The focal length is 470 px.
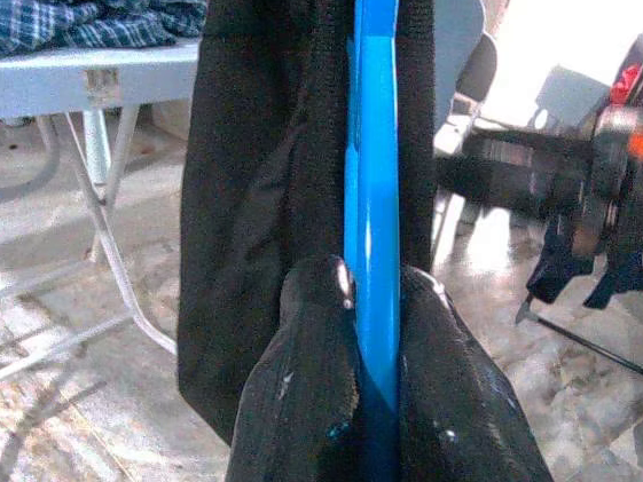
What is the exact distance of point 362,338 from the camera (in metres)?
0.067

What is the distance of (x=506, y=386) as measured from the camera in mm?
63

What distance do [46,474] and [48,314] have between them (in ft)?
1.358

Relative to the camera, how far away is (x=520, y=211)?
0.633 feet

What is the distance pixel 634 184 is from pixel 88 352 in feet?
3.672

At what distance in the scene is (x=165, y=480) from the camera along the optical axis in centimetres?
83.9

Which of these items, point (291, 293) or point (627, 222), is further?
point (627, 222)

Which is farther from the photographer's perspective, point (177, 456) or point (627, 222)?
point (177, 456)

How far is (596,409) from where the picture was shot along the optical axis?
46.63 inches

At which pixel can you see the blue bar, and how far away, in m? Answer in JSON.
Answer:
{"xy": [375, 150], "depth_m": 0.081}

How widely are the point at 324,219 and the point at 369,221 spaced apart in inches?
1.91

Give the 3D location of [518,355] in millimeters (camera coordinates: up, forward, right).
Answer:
(-328, 1308, 562)

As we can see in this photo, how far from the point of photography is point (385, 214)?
75 millimetres

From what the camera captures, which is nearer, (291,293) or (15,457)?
(291,293)

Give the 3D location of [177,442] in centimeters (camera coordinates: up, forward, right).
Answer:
(-39.5, 90.1, -28.3)

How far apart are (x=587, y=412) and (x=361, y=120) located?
53.47 inches

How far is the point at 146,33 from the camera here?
50.8cm

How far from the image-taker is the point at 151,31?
51.7 centimetres
